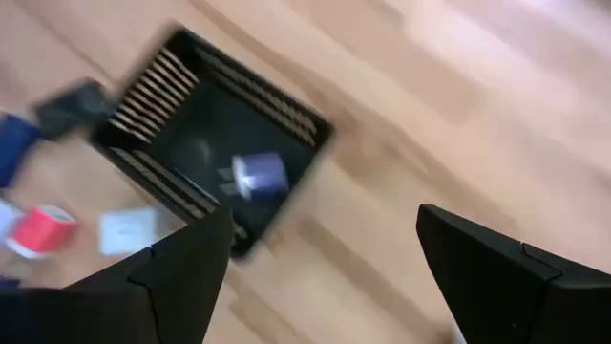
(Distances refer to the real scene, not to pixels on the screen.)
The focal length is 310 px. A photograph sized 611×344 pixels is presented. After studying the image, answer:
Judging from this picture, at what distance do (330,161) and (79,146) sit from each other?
9.17 inches

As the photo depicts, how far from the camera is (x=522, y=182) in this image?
0.246 metres

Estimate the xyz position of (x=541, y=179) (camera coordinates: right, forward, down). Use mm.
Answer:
(189, 246, 6)

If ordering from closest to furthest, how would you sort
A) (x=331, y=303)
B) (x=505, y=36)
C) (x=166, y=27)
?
(x=331, y=303), (x=505, y=36), (x=166, y=27)

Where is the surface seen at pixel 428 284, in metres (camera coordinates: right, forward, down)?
(0.096, 0.239, 0.087)

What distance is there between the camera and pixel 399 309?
0.238m

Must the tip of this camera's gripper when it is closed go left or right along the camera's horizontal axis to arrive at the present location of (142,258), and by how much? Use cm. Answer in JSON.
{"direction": "left", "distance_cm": 4.7}

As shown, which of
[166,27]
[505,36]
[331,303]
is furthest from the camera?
[166,27]

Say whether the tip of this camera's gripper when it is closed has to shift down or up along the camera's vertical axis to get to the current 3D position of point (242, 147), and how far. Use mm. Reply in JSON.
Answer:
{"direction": "up", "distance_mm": 40}

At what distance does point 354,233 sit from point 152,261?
19.9 cm

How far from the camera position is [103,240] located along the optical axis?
9.66 inches

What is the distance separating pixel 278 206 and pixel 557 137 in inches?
9.22

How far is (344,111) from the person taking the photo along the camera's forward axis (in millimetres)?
269

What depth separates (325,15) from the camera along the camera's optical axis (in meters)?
0.286

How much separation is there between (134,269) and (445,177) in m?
0.240

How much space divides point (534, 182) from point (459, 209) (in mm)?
63

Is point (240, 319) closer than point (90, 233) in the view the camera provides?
Yes

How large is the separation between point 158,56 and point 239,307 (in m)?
0.207

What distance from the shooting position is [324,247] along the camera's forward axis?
251 mm

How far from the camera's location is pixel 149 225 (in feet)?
0.799

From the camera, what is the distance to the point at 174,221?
258 mm

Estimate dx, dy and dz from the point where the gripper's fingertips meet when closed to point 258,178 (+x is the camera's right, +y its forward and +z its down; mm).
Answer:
(-45, 121, -14)

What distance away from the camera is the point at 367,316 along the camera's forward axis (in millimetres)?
239

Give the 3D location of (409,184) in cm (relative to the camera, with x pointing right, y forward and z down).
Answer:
(8.5, 25.3, 1.0)

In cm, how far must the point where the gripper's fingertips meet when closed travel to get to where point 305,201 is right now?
15.0

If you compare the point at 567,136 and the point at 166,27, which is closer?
the point at 567,136

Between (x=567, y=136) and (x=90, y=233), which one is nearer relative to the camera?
(x=567, y=136)
